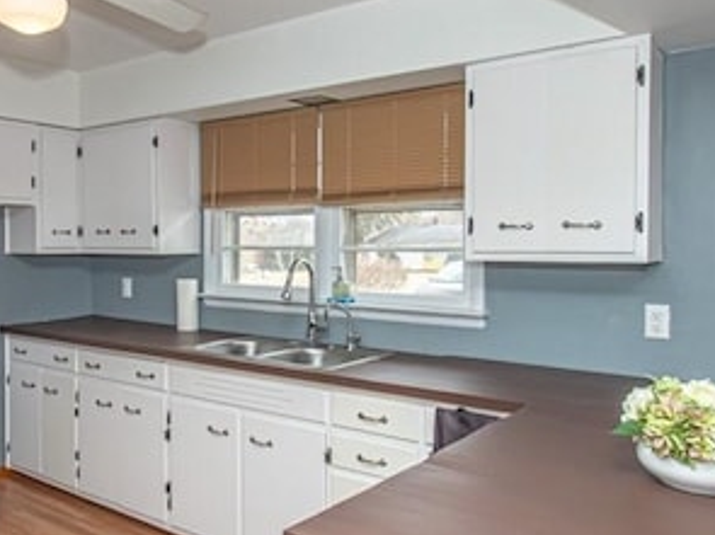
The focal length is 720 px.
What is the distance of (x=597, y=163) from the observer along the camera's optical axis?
247cm

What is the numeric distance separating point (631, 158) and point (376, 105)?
1125mm

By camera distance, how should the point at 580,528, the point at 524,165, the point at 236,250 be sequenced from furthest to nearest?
the point at 236,250 > the point at 524,165 > the point at 580,528

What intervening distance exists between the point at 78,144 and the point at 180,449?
1.92m

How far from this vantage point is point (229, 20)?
3.01 metres

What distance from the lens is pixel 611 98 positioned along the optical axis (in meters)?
2.44

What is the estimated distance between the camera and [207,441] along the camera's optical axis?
303 cm

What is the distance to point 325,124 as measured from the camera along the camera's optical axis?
10.9 feet

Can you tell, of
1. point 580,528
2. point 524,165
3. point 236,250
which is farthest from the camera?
point 236,250

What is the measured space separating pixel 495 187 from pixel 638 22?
0.67 metres

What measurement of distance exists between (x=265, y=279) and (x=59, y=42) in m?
1.56

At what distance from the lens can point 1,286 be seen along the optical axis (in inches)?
153

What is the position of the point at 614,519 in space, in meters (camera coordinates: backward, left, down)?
(-1.33, -0.44, 0.44)

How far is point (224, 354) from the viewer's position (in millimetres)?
3093

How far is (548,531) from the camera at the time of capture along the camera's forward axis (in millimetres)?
1262

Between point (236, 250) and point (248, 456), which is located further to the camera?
point (236, 250)

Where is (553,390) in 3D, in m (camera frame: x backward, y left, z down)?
(-2.45, -0.62, 0.41)

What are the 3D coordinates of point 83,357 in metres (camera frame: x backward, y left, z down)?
(-3.49, 1.40, 0.46)

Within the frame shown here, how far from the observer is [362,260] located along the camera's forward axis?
3.43 meters

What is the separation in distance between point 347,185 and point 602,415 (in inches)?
61.1

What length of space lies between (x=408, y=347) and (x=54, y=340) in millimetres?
1855

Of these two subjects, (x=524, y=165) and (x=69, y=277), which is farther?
(x=69, y=277)
